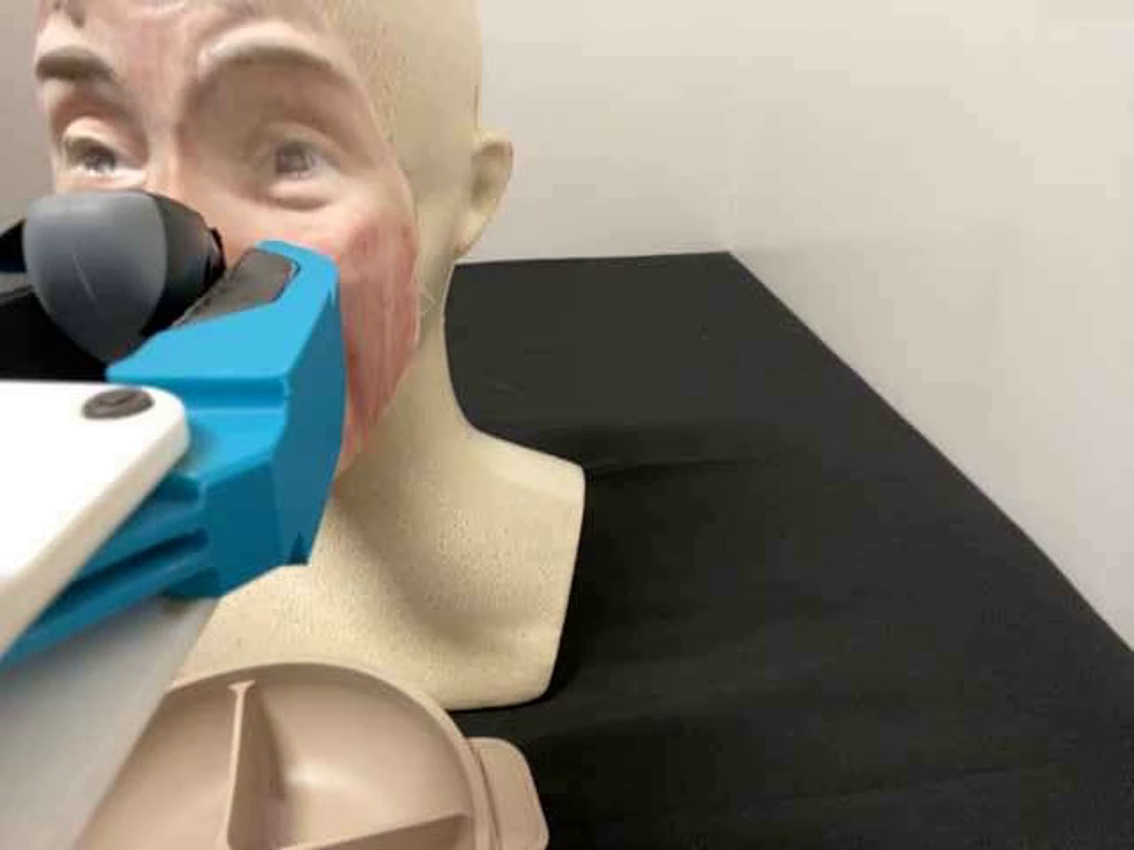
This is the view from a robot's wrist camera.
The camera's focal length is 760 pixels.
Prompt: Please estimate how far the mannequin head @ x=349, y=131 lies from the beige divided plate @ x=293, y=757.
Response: 243 millimetres

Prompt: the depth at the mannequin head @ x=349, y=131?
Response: 229 millimetres

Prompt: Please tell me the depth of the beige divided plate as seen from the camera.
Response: 311 millimetres

